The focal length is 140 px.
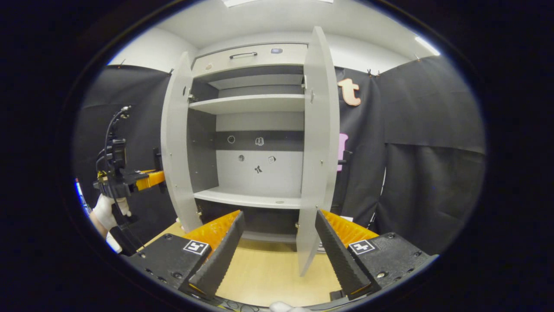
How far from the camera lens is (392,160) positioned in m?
0.84

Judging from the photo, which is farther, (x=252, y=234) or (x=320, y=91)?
(x=252, y=234)

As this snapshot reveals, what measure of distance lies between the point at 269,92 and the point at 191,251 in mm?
830

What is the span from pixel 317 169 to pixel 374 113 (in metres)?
1.04

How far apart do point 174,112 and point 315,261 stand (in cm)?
103.8

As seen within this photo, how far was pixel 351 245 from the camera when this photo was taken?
67mm

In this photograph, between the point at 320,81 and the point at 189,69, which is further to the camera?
the point at 189,69

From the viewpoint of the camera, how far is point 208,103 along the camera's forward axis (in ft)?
1.50

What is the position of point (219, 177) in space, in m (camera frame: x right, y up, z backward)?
(-0.384, -0.136, -0.851)

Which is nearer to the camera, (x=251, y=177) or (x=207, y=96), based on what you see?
(x=207, y=96)

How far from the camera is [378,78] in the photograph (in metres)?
0.80

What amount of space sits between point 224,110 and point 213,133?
191 millimetres

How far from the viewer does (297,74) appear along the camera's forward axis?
0.52 meters

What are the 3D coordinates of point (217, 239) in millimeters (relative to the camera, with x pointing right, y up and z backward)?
(-49, -73, -86)

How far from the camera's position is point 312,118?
0.34m

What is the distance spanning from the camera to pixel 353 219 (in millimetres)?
1081

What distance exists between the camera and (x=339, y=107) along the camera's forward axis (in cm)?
94.3

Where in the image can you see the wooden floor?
(268, 272)
